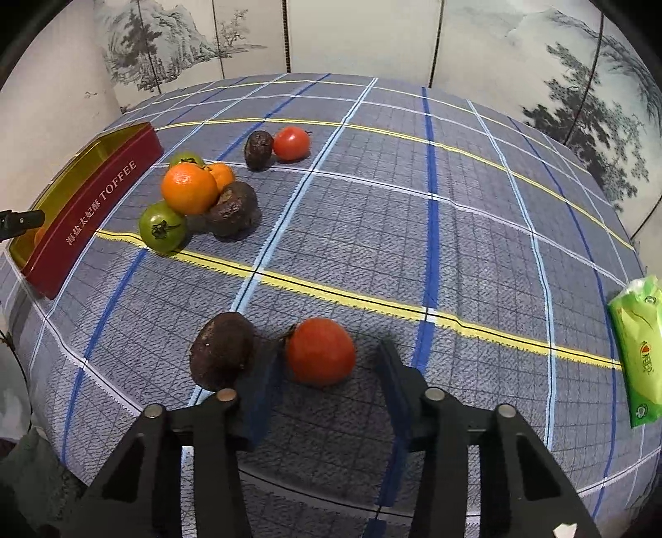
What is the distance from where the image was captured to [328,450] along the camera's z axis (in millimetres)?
100

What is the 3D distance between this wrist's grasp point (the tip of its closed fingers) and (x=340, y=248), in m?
0.065

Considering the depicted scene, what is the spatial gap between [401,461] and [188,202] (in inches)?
7.30

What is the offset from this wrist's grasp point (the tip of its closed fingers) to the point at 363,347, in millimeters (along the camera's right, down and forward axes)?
(17, -2, -2)

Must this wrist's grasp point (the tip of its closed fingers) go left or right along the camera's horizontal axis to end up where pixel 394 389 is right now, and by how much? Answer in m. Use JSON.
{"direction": "right", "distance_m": 0.023}

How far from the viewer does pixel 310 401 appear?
11.3cm

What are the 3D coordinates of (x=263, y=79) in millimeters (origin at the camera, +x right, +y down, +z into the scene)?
(-146, -451, 422)

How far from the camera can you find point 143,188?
8.25 inches

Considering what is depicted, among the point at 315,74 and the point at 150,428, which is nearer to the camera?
the point at 150,428

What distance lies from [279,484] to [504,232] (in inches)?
9.14

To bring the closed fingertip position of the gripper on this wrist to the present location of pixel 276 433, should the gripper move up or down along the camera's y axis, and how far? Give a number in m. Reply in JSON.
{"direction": "down", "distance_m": 0.036}

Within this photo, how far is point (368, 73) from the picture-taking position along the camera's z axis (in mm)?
633

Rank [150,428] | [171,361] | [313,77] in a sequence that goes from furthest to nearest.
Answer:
[313,77], [171,361], [150,428]

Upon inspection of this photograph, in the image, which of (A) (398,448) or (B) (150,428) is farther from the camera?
(A) (398,448)

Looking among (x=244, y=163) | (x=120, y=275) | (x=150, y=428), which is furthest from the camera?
(x=244, y=163)

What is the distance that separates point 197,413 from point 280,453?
0.186ft

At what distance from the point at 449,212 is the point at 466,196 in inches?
1.52

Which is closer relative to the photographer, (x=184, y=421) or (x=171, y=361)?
(x=184, y=421)

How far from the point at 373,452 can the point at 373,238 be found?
128 mm

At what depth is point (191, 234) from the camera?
6.66 inches

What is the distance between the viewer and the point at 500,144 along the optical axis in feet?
0.883

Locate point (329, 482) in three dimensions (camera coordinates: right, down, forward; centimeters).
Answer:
(0.1, 9.3, 9.1)

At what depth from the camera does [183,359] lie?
0.122 m

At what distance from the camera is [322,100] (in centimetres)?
31.5

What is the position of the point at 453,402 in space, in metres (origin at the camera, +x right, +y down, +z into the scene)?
(0.040, 0.039, 0.068)

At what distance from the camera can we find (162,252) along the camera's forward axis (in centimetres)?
16.2

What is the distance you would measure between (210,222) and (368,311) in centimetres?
11.1
